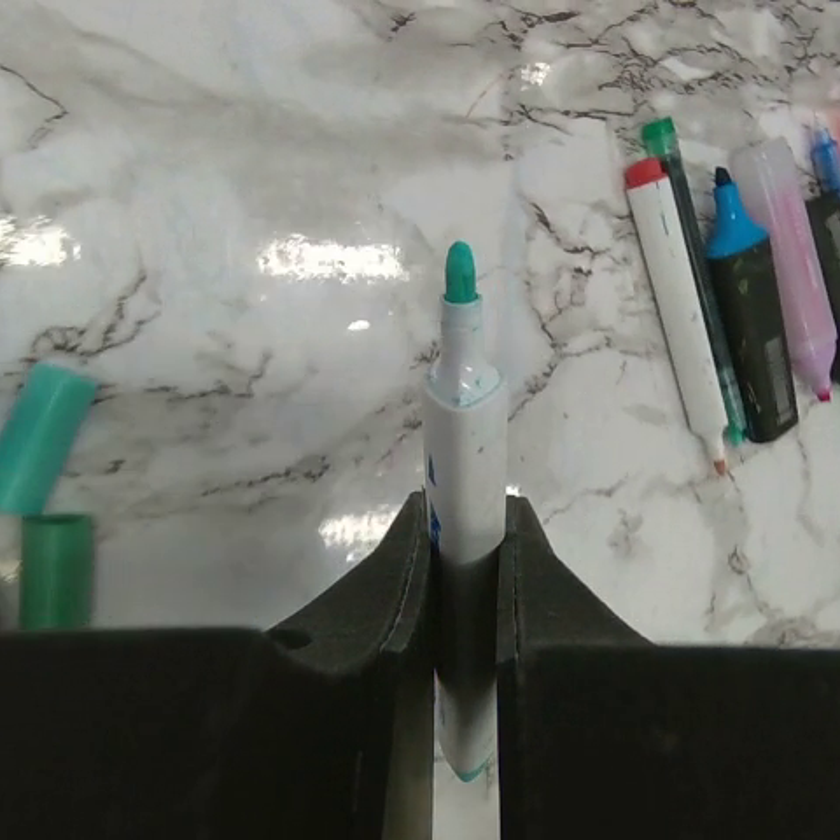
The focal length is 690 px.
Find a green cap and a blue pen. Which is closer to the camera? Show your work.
Green cap: pixel (20, 473), depth ≈ 13.7 cm
Blue pen: pixel (828, 165), depth ≈ 26.2 cm
Comparison: 13.7 < 26.2
Closer: green cap
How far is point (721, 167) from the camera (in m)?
0.23
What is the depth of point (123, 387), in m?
0.15
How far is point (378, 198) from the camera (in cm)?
17.8
